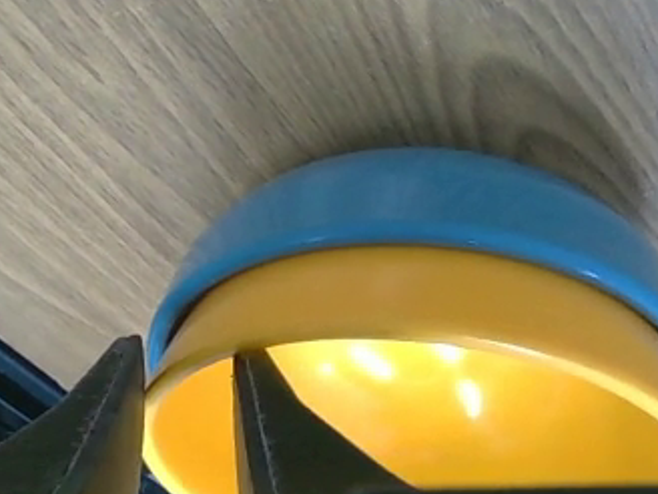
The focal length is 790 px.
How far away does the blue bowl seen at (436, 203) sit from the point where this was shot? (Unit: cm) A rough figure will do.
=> It's roughly 14 cm from the lens.
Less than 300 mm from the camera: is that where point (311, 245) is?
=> yes
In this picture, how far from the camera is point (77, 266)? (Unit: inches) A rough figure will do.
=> Somewhere near 9 in.
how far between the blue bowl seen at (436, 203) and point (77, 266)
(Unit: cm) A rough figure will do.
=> Estimated: 12 cm.
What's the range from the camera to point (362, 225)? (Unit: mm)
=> About 138 mm.
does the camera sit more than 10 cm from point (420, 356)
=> yes
